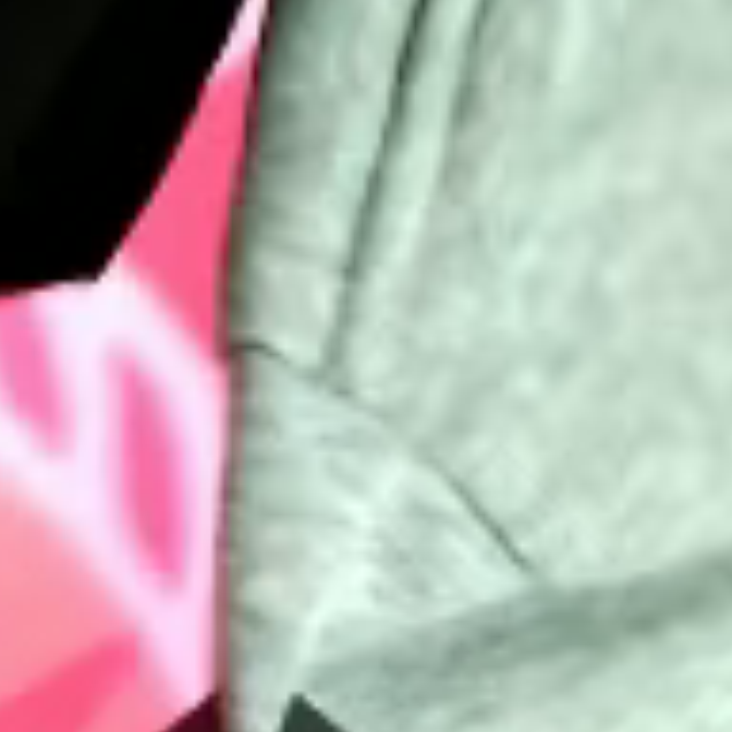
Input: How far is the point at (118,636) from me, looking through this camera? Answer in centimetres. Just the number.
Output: 25.8
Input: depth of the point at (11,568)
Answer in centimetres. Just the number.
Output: 24.3
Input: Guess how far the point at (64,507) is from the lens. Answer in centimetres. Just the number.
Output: 24.5
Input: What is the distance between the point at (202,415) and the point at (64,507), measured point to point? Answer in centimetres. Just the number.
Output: 2.4
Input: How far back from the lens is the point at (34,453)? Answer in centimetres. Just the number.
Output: 24.0
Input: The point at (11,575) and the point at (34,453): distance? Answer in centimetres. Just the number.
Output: 1.7
